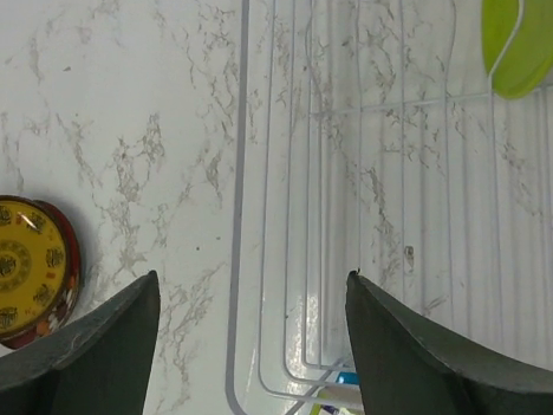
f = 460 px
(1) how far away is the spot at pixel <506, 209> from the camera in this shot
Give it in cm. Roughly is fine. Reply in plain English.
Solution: From where the picture was taken, the spot at pixel <506, 209> is about 33 centimetres away.
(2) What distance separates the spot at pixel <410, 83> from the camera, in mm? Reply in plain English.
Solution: The z-distance from the camera to the spot at pixel <410, 83> is 368 millimetres.
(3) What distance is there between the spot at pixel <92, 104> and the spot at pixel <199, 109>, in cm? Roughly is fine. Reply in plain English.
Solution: The actual distance between the spot at pixel <92, 104> and the spot at pixel <199, 109> is close to 14 centimetres.
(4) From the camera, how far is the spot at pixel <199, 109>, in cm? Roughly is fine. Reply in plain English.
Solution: Relative to the camera, the spot at pixel <199, 109> sits at a depth of 44 centimetres.
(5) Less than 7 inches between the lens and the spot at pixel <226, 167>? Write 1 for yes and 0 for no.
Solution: 0
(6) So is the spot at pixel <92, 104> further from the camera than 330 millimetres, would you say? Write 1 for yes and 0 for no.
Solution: 1
